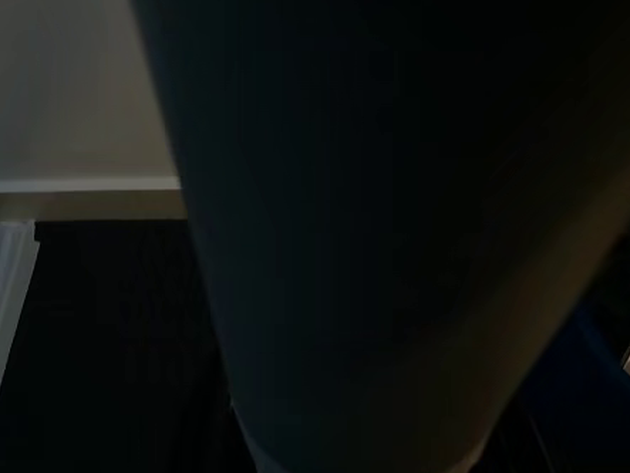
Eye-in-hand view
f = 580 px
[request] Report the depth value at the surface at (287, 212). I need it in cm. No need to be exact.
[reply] 7 centimeters or so.
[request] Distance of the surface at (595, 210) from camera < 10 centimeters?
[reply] Yes
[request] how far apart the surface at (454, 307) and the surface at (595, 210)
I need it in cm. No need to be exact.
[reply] roughly 2 centimeters
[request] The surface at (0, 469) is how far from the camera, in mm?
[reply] I'd estimate 651 millimeters.
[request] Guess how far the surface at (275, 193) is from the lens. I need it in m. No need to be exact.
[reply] Roughly 0.07 meters from the viewpoint.
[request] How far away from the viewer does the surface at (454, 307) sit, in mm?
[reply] Looks like 73 millimeters.
